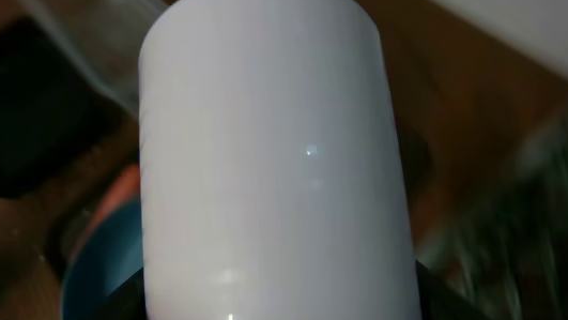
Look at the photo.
Query: Figure out whether the point at [454, 78] or the point at [491, 195] is nearer the camera.
Result: the point at [491, 195]
Query: Figure out whether the point at [30, 189] or the point at [212, 61] is nearer the camera.
Result: the point at [212, 61]
Query: Figure out whether the point at [503, 107] or the point at [279, 218] is nearer the camera.
Result: the point at [279, 218]
Query: Tell me the distance from the viewpoint to the point at [165, 209]. Roughly is fine.
Result: 3 inches
Query: Give me the direct distance from the point at [454, 78] to the point at [491, 195]. Roughly is fine.
Result: 6 inches
